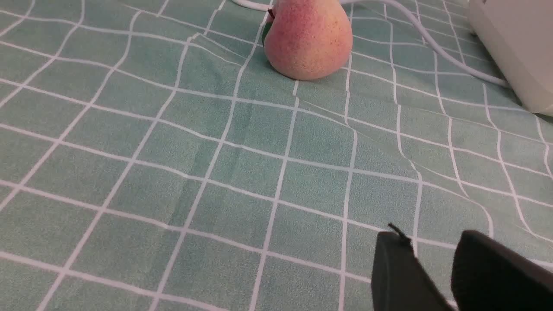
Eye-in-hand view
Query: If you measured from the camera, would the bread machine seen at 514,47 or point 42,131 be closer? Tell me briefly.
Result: The closer one is point 42,131.
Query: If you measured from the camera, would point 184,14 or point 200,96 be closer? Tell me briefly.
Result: The closer one is point 200,96.
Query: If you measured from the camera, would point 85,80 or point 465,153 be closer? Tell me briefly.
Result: The closer one is point 85,80.
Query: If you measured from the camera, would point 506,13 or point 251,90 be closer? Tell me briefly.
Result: The closer one is point 251,90.
